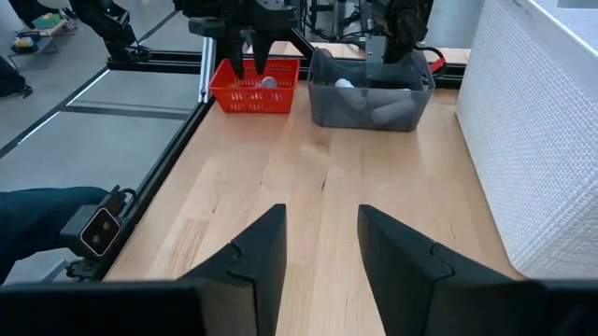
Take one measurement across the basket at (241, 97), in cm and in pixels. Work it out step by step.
Actual size ≈ 15.6 cm
Edge pixels: (210, 84), (295, 86)
Apparent size = √((295 - 210)² + (86 - 84)²) = 85 px
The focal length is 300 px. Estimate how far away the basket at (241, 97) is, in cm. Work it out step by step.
Depth = focal length · actual size / apparent size = 300 · 15.6 / 85 = 55.1 cm
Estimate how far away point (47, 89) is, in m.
2.269
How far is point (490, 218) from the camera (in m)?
0.372
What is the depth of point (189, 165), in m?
0.454
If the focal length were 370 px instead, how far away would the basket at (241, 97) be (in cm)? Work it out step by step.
Depth = focal length · actual size / apparent size = 370 · 15.6 / 85 = 67.9 cm
